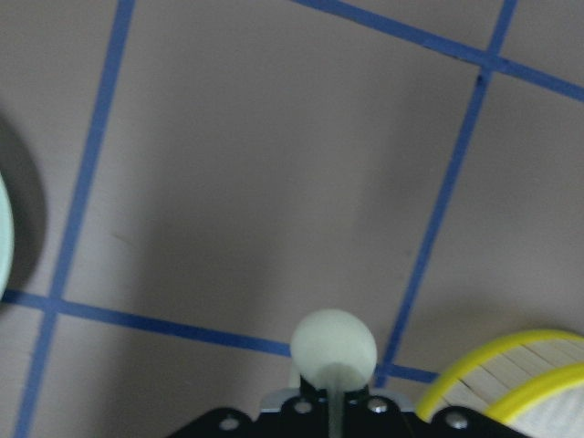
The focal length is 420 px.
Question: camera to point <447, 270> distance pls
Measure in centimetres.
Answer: 31.8 cm

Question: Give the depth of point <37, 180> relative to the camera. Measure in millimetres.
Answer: 268 mm

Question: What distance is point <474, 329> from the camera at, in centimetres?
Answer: 32.8 cm

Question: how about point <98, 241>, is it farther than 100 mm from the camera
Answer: Yes

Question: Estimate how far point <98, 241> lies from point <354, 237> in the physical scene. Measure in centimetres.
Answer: 17.5 cm

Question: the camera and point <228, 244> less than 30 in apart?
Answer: Yes

